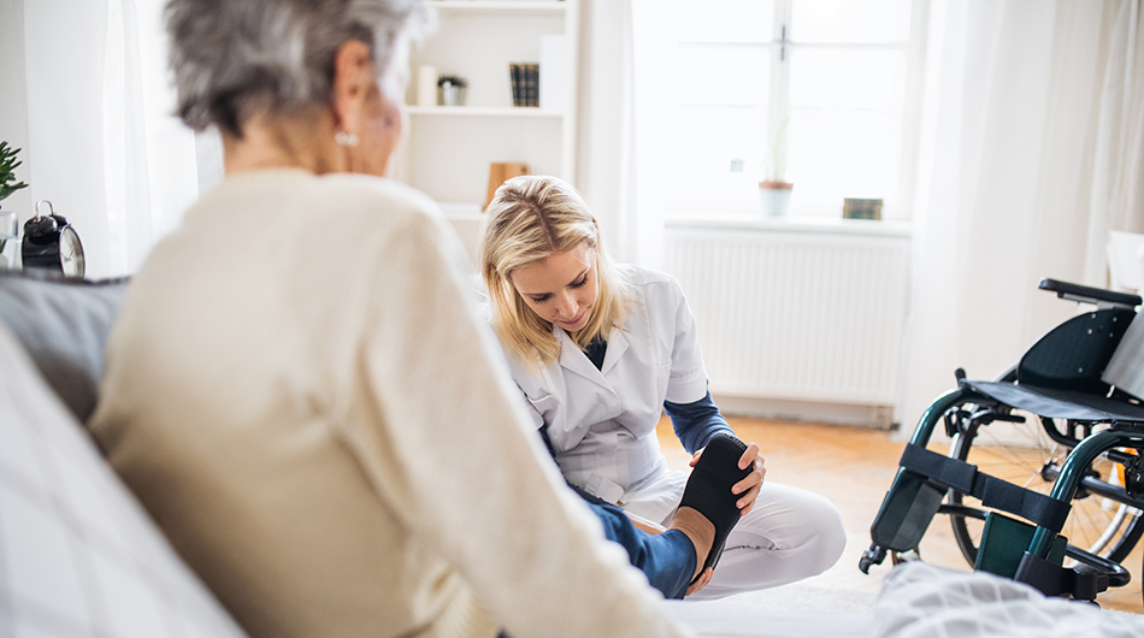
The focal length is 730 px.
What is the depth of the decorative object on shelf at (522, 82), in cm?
302.5
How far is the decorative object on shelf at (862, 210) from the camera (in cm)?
310.5
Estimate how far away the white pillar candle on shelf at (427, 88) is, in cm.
305.7
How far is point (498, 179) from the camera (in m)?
3.066
